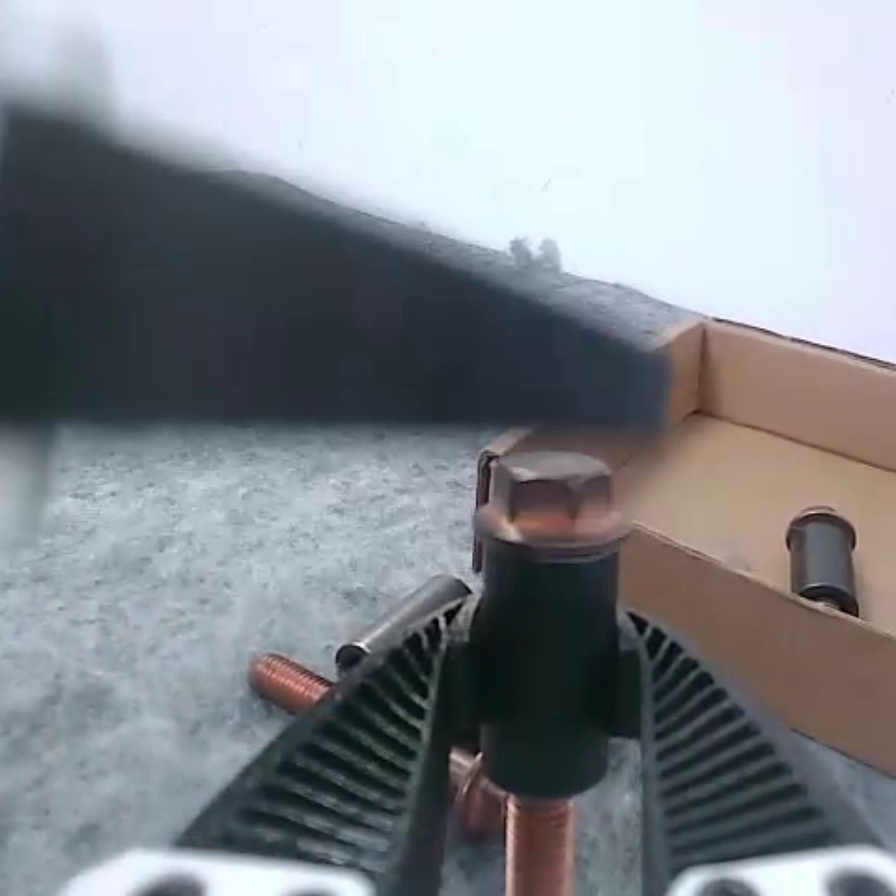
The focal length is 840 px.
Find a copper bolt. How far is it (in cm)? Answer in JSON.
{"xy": [540, 840], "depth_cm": 12.5}
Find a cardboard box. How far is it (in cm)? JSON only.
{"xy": [786, 424], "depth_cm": 34.4}
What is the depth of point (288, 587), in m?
0.245
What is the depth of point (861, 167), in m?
0.423
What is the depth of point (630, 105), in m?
0.477
